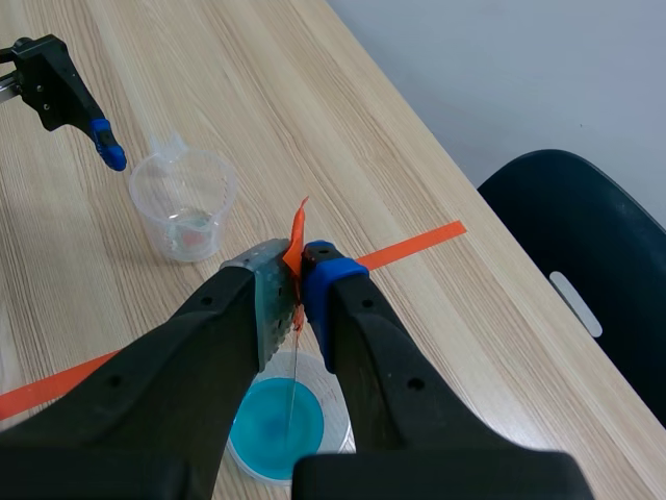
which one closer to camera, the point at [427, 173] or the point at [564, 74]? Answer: the point at [427, 173]
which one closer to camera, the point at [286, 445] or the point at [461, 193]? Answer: the point at [286, 445]
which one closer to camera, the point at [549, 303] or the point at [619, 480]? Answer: the point at [619, 480]
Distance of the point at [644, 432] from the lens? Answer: 46.3 cm
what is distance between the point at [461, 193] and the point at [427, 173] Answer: 5.7 cm
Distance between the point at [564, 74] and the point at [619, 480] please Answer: 77.1 cm
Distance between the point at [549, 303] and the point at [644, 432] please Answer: 17.3 cm
